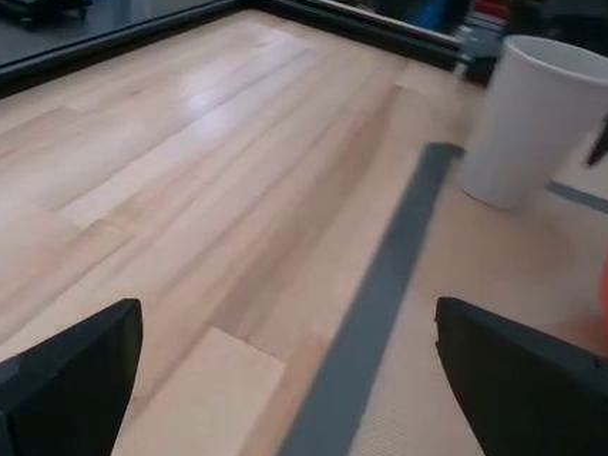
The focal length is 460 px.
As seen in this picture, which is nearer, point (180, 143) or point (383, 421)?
point (383, 421)

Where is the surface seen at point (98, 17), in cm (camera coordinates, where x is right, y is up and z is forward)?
(-134.5, 137.9, 291.3)

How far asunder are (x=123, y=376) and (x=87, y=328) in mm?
14

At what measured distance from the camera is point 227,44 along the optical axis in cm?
53.3

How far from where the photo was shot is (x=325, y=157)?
376 mm

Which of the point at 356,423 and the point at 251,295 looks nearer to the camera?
the point at 356,423

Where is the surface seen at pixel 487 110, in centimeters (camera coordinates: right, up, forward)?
(13.2, 8.5, 35.4)

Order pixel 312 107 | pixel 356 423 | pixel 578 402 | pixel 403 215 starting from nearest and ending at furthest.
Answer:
pixel 578 402, pixel 356 423, pixel 403 215, pixel 312 107

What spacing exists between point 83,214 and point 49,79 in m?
0.18

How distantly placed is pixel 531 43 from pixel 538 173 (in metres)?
0.10

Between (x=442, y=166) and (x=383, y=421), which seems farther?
(x=442, y=166)

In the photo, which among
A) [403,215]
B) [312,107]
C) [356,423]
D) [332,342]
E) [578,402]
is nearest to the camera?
[578,402]

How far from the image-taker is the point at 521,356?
3.22 inches

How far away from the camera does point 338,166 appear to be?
37.1 cm

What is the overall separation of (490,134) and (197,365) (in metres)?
0.27

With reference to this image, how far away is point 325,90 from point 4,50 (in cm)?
258.3

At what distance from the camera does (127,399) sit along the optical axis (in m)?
0.09

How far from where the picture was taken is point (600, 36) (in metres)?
0.41

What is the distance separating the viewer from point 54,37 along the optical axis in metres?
2.57

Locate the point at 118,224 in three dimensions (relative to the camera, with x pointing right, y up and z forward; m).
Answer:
(-0.108, 0.002, 0.258)

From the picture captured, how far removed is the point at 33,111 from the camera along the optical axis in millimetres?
327

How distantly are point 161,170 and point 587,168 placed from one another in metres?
0.41

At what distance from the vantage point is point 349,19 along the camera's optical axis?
67.8 centimetres
